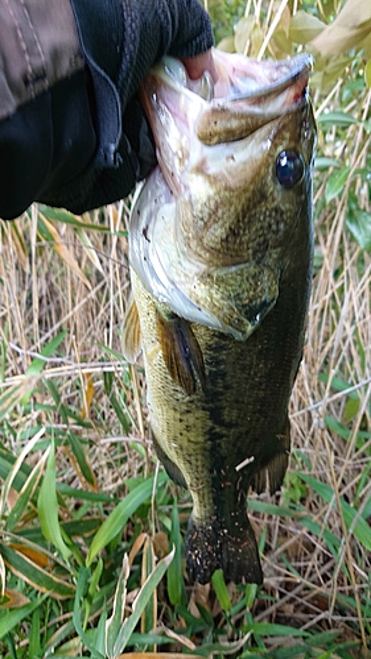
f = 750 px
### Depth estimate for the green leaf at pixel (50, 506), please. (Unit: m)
0.620m from the camera.

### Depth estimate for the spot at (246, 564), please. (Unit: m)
0.628m from the camera.

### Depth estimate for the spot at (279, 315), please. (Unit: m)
0.541m from the camera.

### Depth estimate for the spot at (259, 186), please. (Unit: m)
0.483m from the camera.

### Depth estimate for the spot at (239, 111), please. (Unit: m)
0.445m from the camera.

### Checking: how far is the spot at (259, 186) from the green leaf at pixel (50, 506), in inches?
That's roughly 12.5in.

